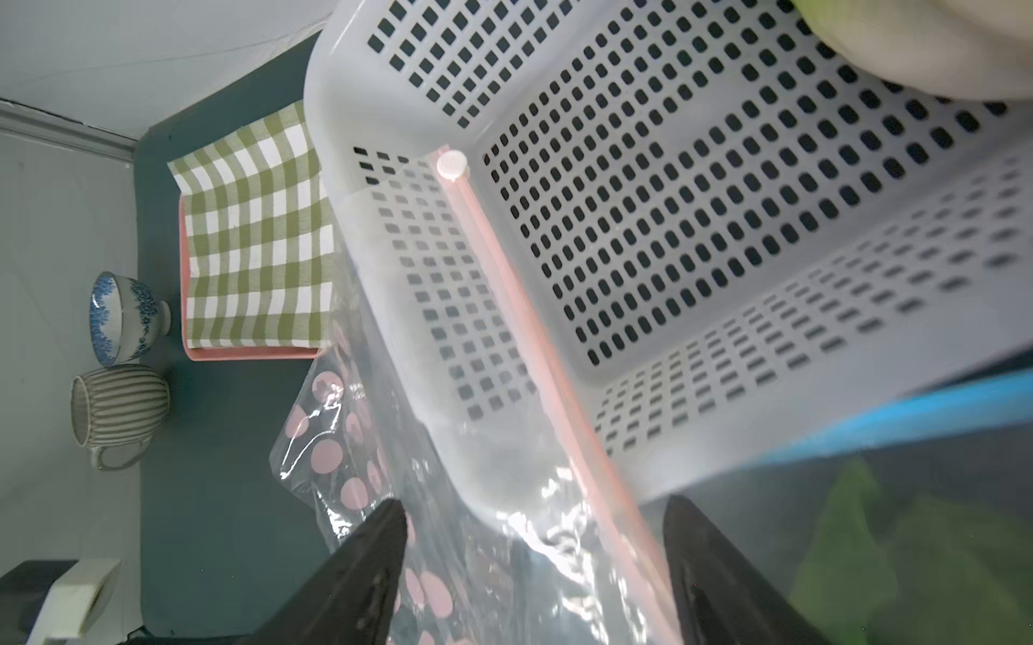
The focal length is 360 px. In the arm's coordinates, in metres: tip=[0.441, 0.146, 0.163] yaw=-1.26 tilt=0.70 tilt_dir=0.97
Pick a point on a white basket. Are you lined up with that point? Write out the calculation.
White basket: pixel (670, 223)
Where the gripper would land, going straight down: (636, 419)
Error right in the picture ≈ 0.023 m
Error up in the picture ≈ 0.109 m
Picture right, in the arm's axes = (cos(yaw), sin(yaw)) = (cos(-1.26), sin(-1.26)) = (0.306, -0.952)
Picture up, in the arm's axes = (-sin(yaw), cos(yaw)) = (0.952, 0.306)
Move = error right × picture right + error up × picture up = 0.023 × (0.306, -0.952) + 0.109 × (0.952, 0.306) = (0.111, 0.011) m
Goal = tip + move = (0.441, 0.146) + (0.111, 0.011) = (0.552, 0.157) m
Length of the move = √(0.111² + 0.011²) = 0.112 m
Lined up (within 0.02 m)? 0.112 ≥ 0.02, so no
